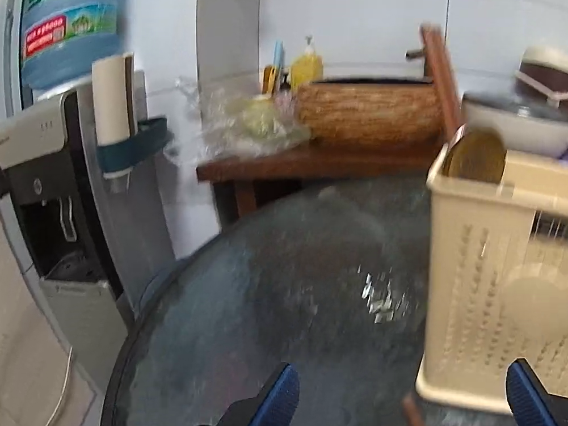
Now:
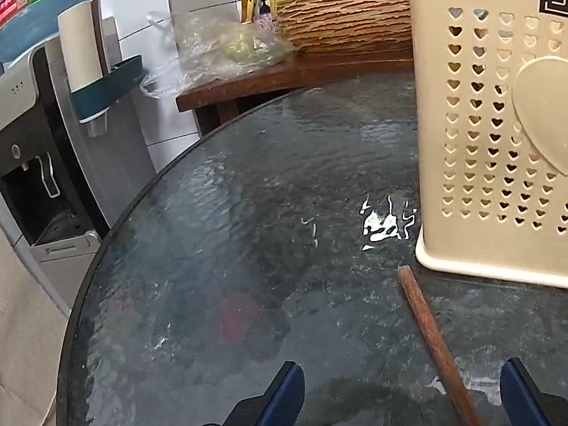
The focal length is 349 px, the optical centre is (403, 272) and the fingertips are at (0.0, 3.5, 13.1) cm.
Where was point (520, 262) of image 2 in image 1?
[498, 395]
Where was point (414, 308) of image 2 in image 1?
out of view
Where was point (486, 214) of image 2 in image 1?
[474, 361]
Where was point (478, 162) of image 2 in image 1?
[472, 329]
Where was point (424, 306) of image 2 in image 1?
out of view
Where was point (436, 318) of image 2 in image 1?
out of view
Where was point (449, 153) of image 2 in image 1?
[450, 324]
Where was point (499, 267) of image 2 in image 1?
[482, 398]
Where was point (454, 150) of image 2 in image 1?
[455, 320]
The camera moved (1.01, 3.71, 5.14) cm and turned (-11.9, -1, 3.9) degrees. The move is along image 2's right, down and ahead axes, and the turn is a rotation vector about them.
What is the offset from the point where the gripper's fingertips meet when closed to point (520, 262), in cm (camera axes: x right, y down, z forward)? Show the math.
Same point in image 1: (498, 395)
Lens distortion: too large to triangulate
Estimated depth ≈ 18.0 cm
Right of the camera ≈ 6.3 cm
Down from the camera ≈ -0.5 cm
Offset = (right, down, depth) - fingertips = (6.3, -0.5, 18.0) - (0.0, 3.5, 13.1) = (6.3, -4.0, 4.9) cm
Between the fingers? no
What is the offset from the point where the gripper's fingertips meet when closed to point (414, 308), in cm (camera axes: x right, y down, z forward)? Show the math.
Same point in image 1: out of view, so can't triangulate
Estimated depth ≈ 17.2 cm
Right of the camera = (x - centre x) × depth / focal length = (414 - 403) × 17.2 / 349 = 0.5 cm
Down from the camera = (y - centre y) × depth / focal length = (308 - 272) × 17.2 / 349 = 1.8 cm
Offset = (right, down, depth) - fingertips = (0.5, 1.8, 17.2) - (0.0, 3.5, 13.1) = (0.5, -1.7, 4.1) cm
Between the fingers? no
